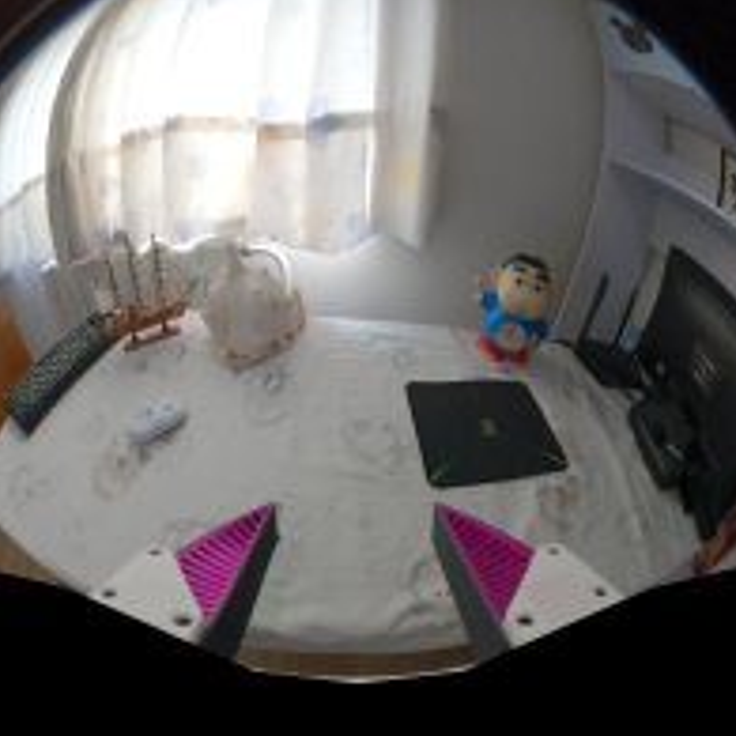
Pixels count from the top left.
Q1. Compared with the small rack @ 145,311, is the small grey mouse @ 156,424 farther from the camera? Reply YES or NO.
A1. NO

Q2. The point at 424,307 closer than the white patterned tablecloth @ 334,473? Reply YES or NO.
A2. NO

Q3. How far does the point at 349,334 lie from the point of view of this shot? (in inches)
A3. roughly 26 in

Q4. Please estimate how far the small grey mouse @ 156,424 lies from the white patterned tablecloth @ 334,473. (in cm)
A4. roughly 27 cm

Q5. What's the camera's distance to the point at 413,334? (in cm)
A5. roughly 68 cm

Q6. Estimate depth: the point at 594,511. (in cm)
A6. roughly 38 cm

